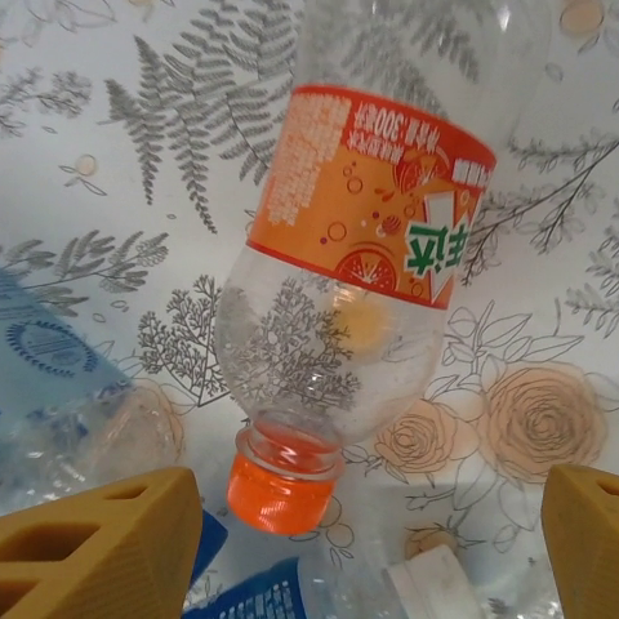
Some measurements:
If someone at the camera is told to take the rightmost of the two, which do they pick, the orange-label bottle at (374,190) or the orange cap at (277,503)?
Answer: the orange-label bottle
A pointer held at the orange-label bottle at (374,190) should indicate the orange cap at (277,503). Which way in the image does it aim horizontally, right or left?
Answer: left
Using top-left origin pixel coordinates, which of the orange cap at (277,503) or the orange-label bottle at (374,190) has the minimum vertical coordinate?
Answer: the orange-label bottle
